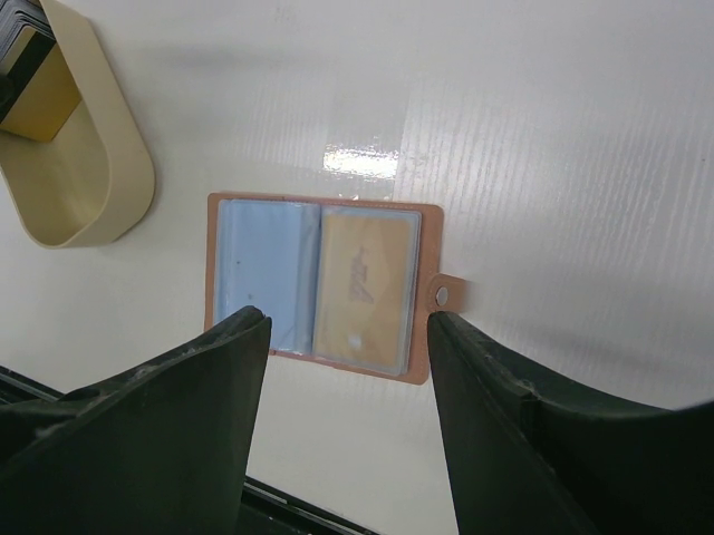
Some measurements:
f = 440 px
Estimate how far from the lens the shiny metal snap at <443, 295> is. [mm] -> Around 248 mm.
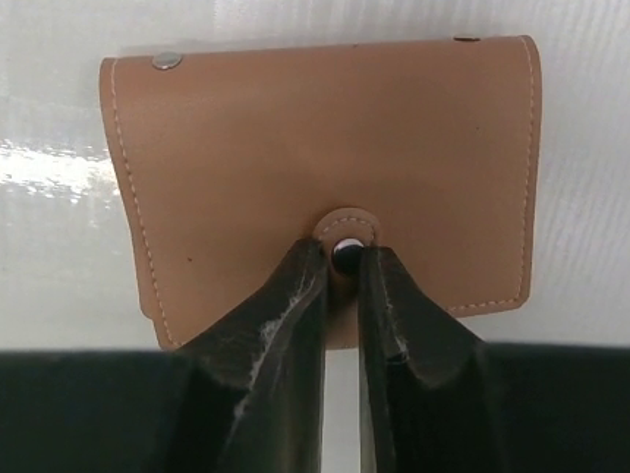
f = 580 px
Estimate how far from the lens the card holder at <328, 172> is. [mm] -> Around 135 mm.
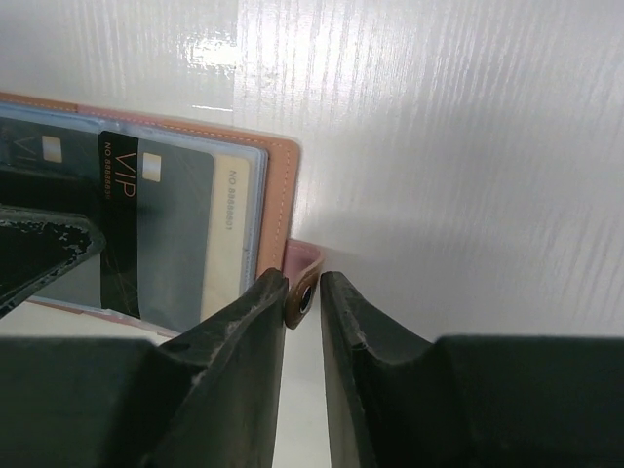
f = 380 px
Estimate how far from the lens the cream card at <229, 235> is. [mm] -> Around 164 mm.
